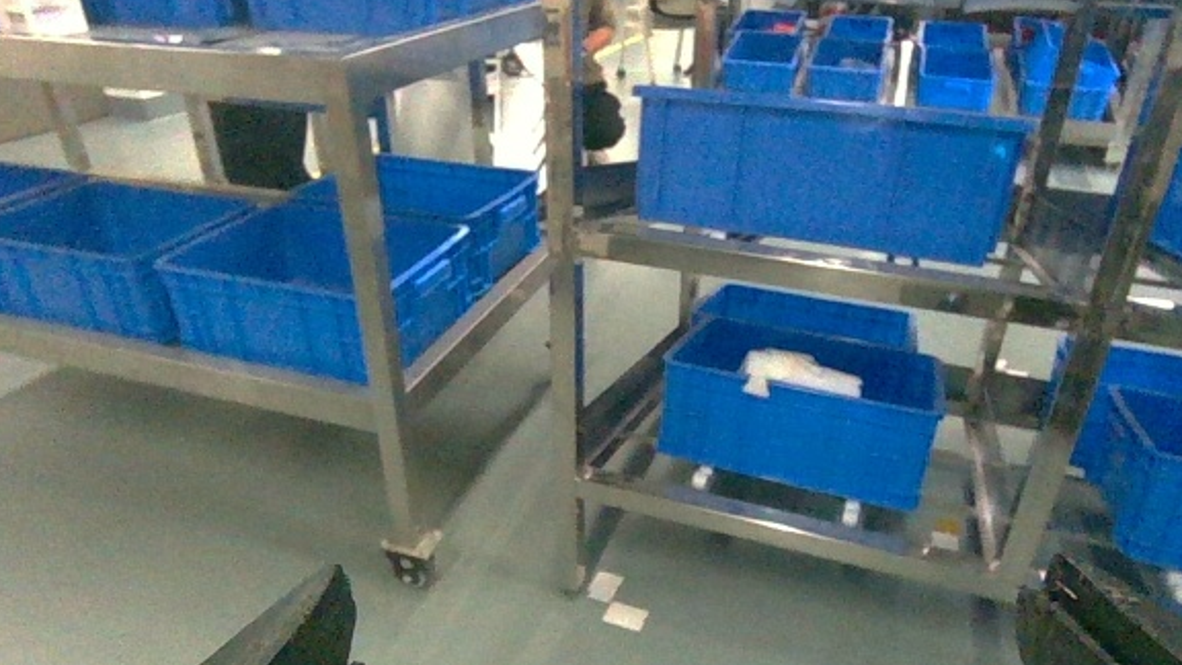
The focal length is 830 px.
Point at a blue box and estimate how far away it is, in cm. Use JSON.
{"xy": [891, 181], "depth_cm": 100.2}
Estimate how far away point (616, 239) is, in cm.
109.0
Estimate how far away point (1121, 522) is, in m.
1.206
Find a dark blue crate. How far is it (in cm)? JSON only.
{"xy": [834, 444], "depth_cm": 126.2}
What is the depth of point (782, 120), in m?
1.019
